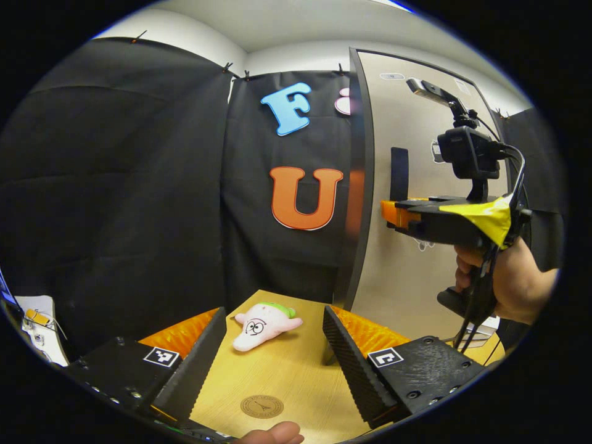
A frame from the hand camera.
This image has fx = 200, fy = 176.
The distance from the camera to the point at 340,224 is 80 cm.
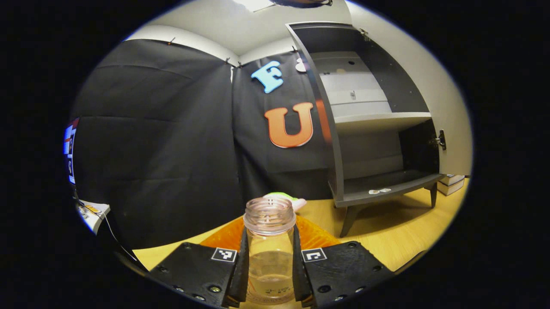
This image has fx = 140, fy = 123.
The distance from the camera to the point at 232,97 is 98 cm.
